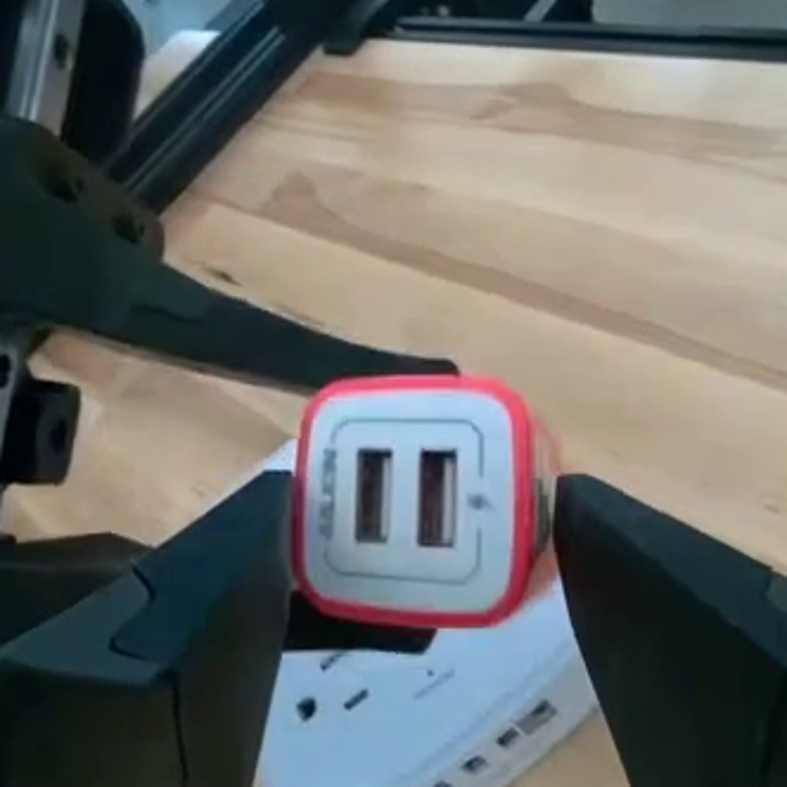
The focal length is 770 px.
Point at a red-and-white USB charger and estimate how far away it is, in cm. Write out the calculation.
Location: (413, 534)
Opposite edges: (423, 378), (423, 626)
Size in pixels = 626 − 378 = 248 px
Actual size ≈ 3.1 cm
Depth = focal length × actual size ÷ size in pixels = 770 × 3.1 ÷ 248 = 9.6 cm
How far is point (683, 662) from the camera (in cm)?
7.3
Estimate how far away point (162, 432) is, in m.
0.334
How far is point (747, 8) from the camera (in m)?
1.366
